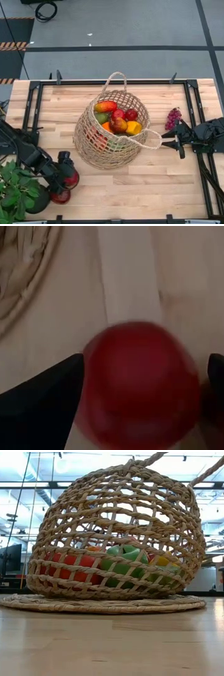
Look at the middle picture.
The red tomato-like fruit at pixel (140, 386) is the target. How far do I shift sideways and vertically to align? [centimeters]
Answer:
Left 0.5 cm, then down 1.2 cm
